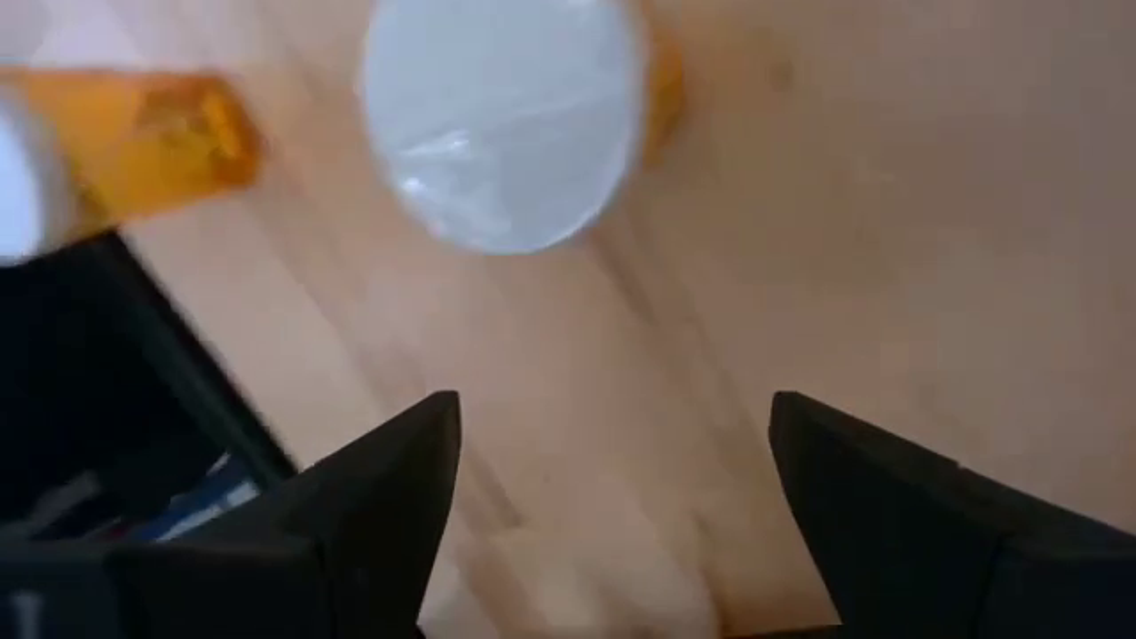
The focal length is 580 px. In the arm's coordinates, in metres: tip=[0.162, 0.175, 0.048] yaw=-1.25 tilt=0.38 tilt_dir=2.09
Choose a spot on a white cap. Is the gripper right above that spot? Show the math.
White cap: pixel (503, 78)
Spot straight below the gripper: (685, 303)
Offset right in the image ~ -0.019 m
Offset up in the image ~ 0.059 m
Image right, in the arm's axes = (cos(yaw), sin(yaw)) = (cos(-1.25), sin(-1.25)) = (0.315, -0.949)
Image up, in the arm's axes = (-sin(yaw), cos(yaw)) = (0.949, 0.315)
Move = offset right * image right + offset up * image up = -0.019 * (0.315, -0.949) + 0.059 * (0.949, 0.315) = (0.050, 0.037) m
Goal = tip + move = (0.162, 0.175) + (0.050, 0.037) = (0.212, 0.212) m
Distance to move = sqrt(0.050**2 + 0.037**2) = 0.062 m
Lined up (within 0.02 m)? 0.062 >= 0.02, so no
